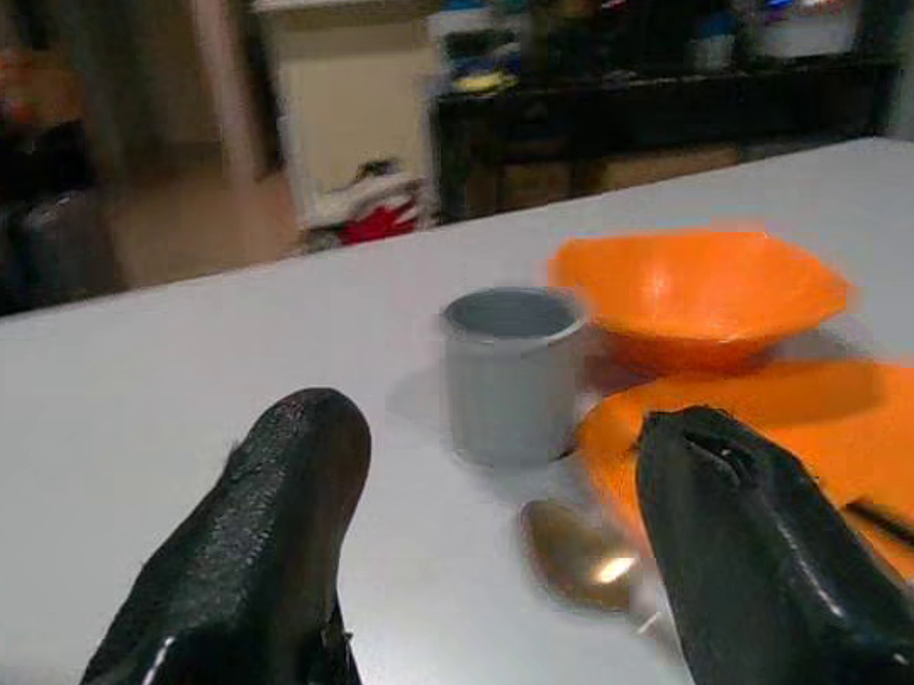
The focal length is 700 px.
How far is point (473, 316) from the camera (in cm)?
41.5
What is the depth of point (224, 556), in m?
0.06
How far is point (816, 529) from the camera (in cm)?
6.7
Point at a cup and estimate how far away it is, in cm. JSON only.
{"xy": [511, 375], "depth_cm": 35.8}
